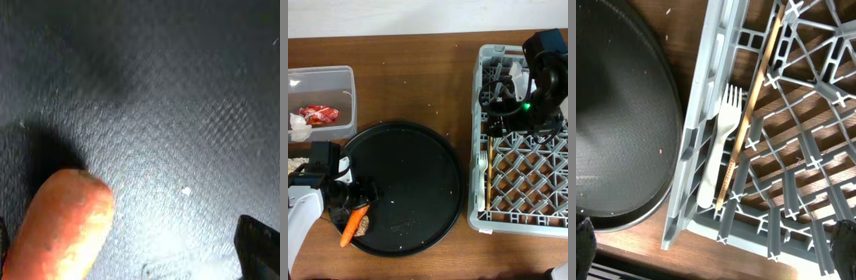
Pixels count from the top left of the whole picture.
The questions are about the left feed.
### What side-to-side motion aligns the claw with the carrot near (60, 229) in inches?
Best guess: 0.8 inches to the left.

